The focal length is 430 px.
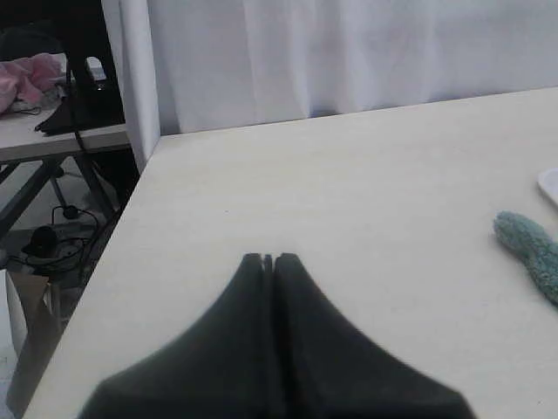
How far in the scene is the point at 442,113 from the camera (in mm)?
635

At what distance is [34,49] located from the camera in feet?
3.540

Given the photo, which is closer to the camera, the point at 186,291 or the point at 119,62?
the point at 186,291

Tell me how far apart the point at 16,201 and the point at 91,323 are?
0.803 metres

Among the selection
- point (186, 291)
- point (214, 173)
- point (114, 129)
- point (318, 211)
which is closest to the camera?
point (186, 291)

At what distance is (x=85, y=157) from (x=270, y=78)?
409 mm

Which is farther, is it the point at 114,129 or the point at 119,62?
the point at 114,129

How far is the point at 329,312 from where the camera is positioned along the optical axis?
0.283ft

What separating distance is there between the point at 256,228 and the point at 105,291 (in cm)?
16.2

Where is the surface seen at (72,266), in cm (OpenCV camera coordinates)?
(-65.7, 24.6, 139.0)

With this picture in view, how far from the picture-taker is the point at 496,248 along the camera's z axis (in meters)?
0.383

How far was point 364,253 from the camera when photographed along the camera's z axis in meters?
0.403

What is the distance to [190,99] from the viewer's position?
678 millimetres

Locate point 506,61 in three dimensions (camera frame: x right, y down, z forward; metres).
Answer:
(0.342, -0.191, 0.645)

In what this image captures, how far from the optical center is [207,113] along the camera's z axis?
68.9cm

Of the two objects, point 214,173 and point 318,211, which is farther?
point 214,173

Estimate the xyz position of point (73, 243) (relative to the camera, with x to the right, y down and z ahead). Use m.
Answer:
(-0.712, 0.185, 1.511)

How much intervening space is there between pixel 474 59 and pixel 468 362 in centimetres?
49.8

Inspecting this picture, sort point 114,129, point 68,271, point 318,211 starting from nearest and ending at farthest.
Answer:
point 318,211 → point 114,129 → point 68,271

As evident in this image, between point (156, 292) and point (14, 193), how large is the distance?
2.791ft

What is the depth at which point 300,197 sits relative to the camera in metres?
0.502

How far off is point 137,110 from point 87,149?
0.214 meters

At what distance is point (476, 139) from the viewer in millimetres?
557
